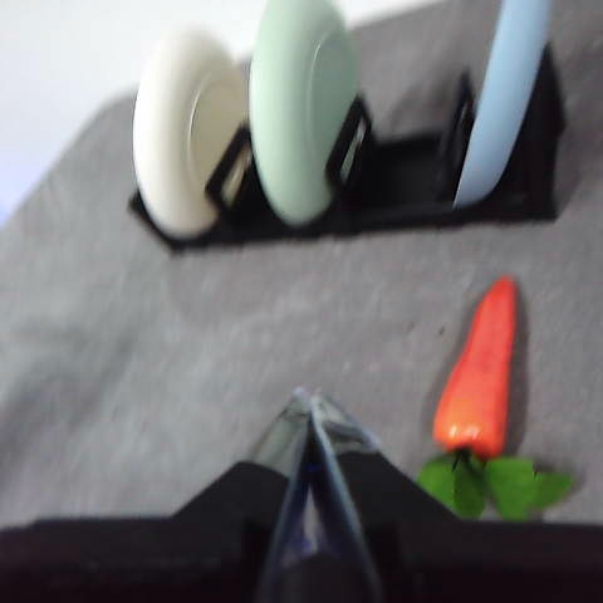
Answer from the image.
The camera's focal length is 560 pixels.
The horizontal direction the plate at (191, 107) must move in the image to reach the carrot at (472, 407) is right.
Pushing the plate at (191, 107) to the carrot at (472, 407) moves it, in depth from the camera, closer
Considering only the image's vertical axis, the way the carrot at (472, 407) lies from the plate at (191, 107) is down.
